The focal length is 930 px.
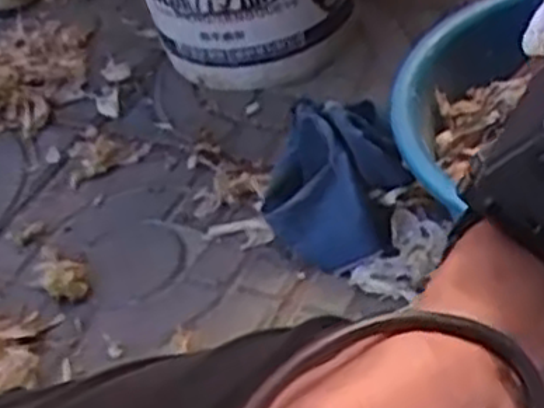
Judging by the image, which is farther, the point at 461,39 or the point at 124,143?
the point at 124,143

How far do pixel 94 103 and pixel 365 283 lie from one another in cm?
36.6

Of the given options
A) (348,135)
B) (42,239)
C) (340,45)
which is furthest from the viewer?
(340,45)

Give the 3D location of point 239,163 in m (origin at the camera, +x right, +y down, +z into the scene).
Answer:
(-0.031, -0.039, 0.879)

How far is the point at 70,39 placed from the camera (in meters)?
1.016

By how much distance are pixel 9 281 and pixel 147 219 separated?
5.12 inches

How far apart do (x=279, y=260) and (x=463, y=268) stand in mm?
521

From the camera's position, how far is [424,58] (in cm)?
75.6

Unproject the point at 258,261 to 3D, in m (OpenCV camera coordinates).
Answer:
(-0.011, 0.049, 0.802)

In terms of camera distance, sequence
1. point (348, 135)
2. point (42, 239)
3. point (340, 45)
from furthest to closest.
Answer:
point (340, 45) → point (42, 239) → point (348, 135)

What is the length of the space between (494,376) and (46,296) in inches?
24.14

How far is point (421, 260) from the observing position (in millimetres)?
751

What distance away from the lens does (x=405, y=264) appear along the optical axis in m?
0.756

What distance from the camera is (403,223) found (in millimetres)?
770

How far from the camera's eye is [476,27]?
2.585 feet

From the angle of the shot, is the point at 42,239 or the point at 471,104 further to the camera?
the point at 42,239

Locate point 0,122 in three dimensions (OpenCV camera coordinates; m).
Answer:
(-0.270, -0.081, 0.945)

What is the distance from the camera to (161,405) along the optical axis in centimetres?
28.8

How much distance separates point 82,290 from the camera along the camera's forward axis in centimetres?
79.8

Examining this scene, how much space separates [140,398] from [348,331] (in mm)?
88

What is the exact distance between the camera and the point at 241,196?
33.28 inches

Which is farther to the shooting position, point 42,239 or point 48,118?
point 48,118

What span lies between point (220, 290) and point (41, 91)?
32.1 cm
